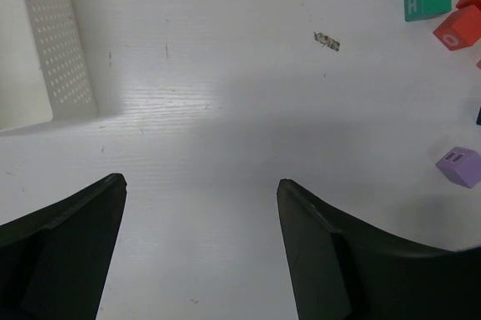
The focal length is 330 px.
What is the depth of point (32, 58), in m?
0.36
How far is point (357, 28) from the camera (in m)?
0.35
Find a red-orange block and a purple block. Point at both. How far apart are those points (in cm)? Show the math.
Red-orange block: at (459, 32), depth ≈ 32.1 cm
Purple block: at (459, 164), depth ≈ 33.8 cm
Difference in the image plane ≈ 13.2 cm
Depth difference = 33.8 - 32.1 = 1.7 cm
Total distance = sqrt(difference in the image plane^2 + depth difference^2) = sqrt(13.2^2 + 1.7^2) = 13.3 cm
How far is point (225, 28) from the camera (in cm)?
35.6
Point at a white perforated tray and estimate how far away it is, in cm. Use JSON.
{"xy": [16, 74], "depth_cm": 36.7}
